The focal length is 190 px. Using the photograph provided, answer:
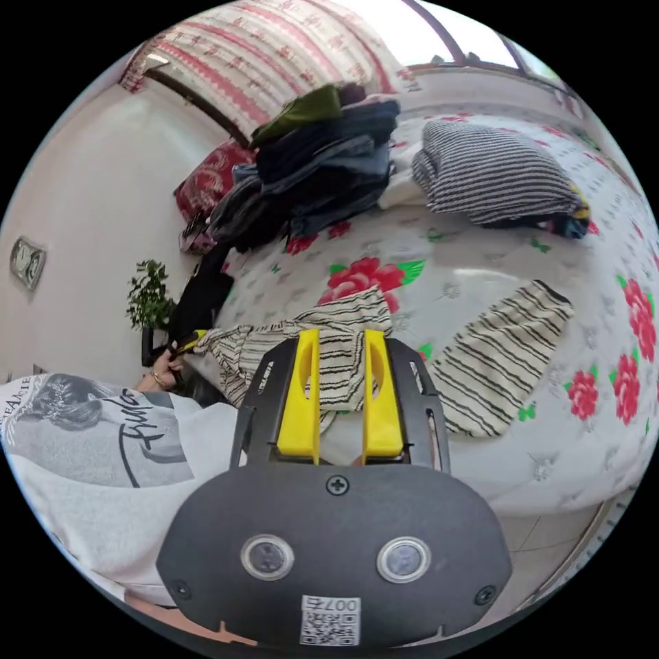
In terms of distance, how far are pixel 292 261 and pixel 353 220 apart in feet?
0.728

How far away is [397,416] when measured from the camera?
0.069 metres

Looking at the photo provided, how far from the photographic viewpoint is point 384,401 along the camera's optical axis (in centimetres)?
7.4

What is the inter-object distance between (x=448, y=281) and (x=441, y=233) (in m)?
0.128

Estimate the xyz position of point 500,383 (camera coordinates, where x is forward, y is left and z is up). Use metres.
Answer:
(0.194, -0.225, -0.062)

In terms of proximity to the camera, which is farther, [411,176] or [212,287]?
[212,287]

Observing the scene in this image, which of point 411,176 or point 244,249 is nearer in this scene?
point 411,176

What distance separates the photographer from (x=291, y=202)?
0.445 metres

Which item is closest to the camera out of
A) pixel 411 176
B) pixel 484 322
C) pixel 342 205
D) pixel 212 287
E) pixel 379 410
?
pixel 379 410

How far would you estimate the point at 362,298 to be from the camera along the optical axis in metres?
0.352

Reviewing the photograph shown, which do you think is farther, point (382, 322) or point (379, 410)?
point (382, 322)

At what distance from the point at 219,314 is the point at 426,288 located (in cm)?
74.4

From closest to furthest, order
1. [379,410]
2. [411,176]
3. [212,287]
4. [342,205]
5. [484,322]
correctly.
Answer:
[379,410]
[484,322]
[411,176]
[342,205]
[212,287]

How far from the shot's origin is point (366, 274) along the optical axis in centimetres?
38.8

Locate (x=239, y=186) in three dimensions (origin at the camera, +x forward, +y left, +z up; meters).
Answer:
(0.524, 0.339, 0.544)

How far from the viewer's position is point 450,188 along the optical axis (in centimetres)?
23.5

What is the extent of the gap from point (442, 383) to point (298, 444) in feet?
0.804

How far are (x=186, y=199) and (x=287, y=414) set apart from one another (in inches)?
64.91

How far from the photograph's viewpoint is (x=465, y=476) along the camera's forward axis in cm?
17.9

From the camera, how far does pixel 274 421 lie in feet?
0.222

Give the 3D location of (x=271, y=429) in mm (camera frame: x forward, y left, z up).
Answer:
(65, 23, -34)

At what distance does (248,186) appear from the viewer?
50.6 cm

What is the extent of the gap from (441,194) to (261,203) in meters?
0.555
